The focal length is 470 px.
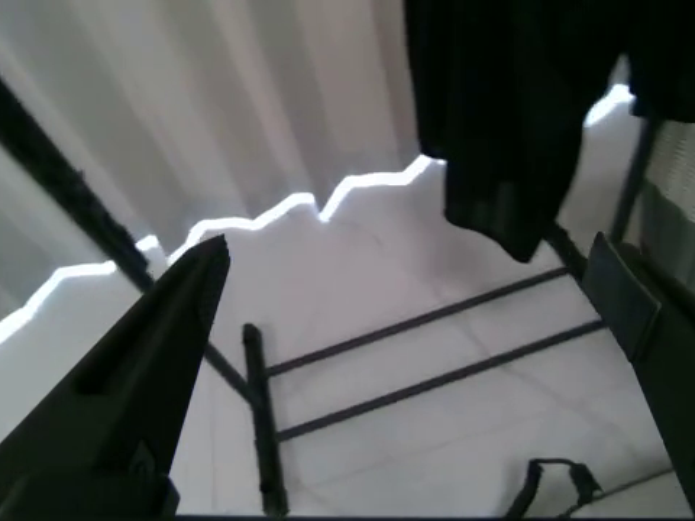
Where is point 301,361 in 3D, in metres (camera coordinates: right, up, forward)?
(-0.092, -0.206, 0.971)

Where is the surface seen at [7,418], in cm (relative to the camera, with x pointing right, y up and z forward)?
(-71.4, -33.5, 102.1)

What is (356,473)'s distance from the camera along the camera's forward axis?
81.7 centimetres

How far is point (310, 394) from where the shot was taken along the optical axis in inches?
36.46

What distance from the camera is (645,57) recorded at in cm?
37.6

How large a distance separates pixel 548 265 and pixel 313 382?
0.56 meters

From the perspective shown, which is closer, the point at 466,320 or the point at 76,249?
the point at 466,320

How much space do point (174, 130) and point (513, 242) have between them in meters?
0.78

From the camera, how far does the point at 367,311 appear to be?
1.03 metres

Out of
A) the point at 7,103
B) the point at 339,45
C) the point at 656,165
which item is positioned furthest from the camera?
the point at 339,45

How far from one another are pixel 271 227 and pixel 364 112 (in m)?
0.37

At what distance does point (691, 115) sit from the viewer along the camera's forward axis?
1.166ft

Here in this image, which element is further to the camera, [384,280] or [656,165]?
[384,280]

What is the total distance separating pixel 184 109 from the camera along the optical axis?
1037 mm

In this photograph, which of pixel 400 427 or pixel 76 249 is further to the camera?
pixel 76 249

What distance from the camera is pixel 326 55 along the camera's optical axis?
1029 mm

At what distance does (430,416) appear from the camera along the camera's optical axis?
33.66 inches

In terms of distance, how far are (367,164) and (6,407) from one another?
3.230ft

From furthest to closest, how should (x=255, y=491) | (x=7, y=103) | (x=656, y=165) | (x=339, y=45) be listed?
(x=339, y=45), (x=255, y=491), (x=656, y=165), (x=7, y=103)

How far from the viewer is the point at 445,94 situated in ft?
2.02

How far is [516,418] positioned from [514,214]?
396 millimetres

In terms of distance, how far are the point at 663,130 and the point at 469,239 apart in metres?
0.50

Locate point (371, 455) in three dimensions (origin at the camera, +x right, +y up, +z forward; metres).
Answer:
(0.043, -0.344, 0.831)
